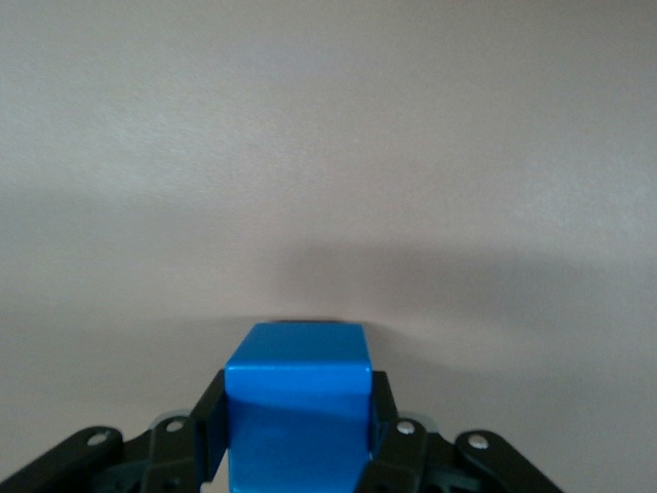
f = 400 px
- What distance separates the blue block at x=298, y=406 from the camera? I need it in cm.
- 14.0 centimeters.
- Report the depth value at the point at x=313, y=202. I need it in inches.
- 7.3 inches.
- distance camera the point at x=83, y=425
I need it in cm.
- 20.0 centimeters.
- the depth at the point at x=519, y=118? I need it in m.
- 0.177 meters.
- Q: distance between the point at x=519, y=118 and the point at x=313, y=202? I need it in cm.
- 10.0 centimeters.
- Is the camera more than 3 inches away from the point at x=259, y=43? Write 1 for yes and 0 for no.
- 1
